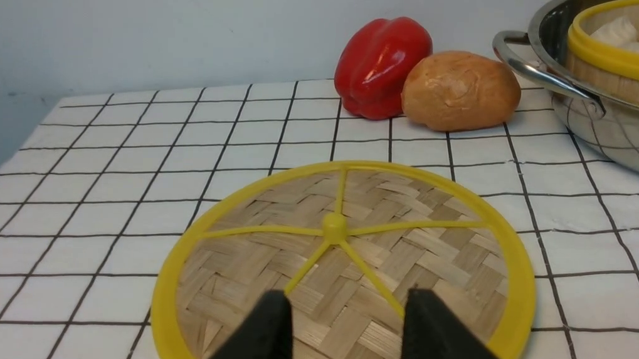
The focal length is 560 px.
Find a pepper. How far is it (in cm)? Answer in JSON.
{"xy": [387, 46], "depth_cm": 45.4}
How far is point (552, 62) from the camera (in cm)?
39.2
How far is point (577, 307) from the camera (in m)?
0.308
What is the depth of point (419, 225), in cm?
34.8
